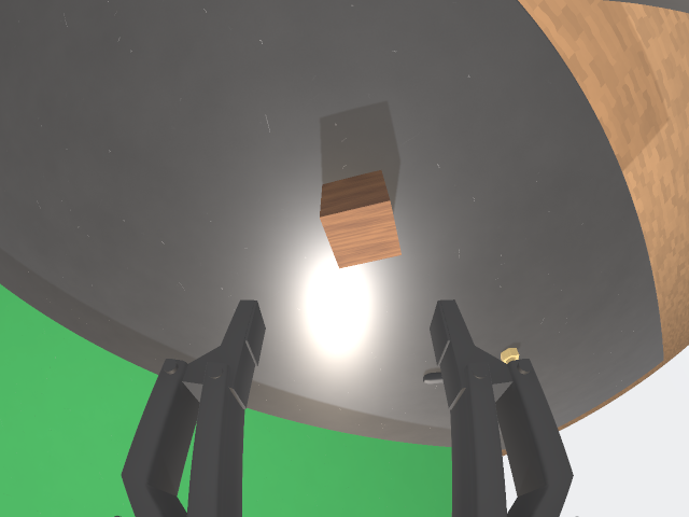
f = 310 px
Can you tell me which is farther away, the block at [359, 220] or the nut at [509, 354]?
A) the block
B) the nut
B)
Can you tell me which is farther away, the spot at pixel [396, 391] or the spot at pixel [238, 289]?
A) the spot at pixel [396, 391]
B) the spot at pixel [238, 289]
A)
Can you tell me which is farther away, the spot at pixel [97, 425] or the spot at pixel [50, 308]?
A) the spot at pixel [50, 308]
B) the spot at pixel [97, 425]
B)
